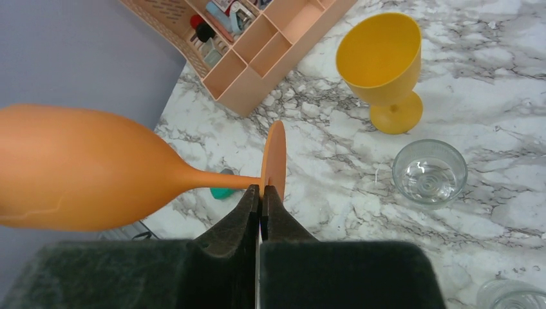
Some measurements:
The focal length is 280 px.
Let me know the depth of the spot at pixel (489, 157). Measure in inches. 13.8 in
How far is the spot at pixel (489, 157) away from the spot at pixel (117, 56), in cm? 70.6 cm
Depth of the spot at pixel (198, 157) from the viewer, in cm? 59.8 cm
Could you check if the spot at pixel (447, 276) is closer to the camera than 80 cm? yes
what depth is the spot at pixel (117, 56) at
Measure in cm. 60.9 cm
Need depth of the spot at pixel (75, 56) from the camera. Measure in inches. 21.6 in
